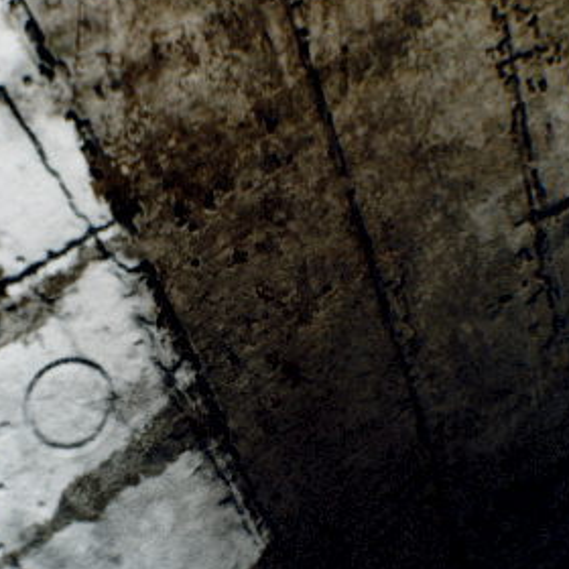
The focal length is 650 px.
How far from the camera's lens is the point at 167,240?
834 millimetres

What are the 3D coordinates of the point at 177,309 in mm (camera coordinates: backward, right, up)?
(-847, -145, -36)

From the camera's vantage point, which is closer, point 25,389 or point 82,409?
point 25,389

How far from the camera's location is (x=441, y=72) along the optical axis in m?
1.07

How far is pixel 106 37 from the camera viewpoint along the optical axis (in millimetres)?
774

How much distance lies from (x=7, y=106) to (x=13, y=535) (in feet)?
1.61

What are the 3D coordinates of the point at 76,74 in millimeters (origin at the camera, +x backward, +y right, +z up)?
(-750, -242, 235)

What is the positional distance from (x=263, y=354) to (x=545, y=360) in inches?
23.6

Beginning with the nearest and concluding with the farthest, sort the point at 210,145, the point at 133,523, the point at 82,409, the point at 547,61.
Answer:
the point at 82,409 → the point at 133,523 → the point at 210,145 → the point at 547,61

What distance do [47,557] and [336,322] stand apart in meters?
0.54

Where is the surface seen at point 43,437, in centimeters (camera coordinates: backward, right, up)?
(-73, -29, -18)

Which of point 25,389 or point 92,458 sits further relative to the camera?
point 92,458

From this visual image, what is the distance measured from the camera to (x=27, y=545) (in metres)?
0.71

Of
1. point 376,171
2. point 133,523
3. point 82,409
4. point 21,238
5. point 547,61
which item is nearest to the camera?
point 21,238

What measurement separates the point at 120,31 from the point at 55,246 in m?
0.26

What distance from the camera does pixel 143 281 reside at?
0.81 metres

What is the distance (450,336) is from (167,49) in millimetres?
655

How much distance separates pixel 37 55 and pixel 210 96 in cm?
23

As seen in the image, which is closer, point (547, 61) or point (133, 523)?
point (133, 523)

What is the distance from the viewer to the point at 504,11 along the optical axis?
3.57 feet

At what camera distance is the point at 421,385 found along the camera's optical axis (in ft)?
3.76

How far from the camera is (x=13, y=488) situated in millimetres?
700

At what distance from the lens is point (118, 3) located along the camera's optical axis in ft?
2.57
